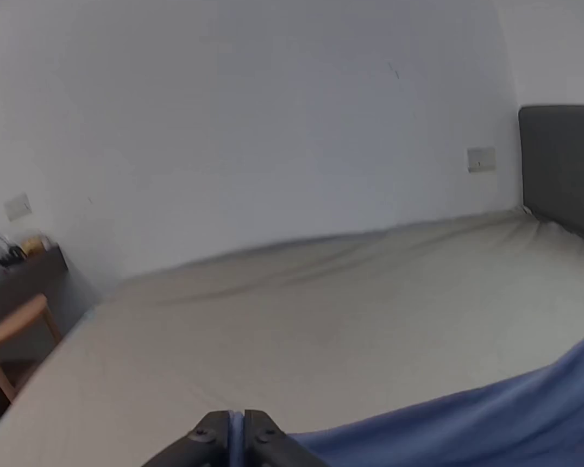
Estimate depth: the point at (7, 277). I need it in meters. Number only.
0.816
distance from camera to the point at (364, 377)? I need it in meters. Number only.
0.522
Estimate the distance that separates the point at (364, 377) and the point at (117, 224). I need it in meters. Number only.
1.150
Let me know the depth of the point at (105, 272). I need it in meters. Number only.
1.233
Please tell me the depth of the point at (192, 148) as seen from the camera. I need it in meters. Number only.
1.148
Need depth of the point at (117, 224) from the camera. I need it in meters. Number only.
1.186
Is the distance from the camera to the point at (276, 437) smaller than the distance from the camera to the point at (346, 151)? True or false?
True.
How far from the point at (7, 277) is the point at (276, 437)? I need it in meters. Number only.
1.293
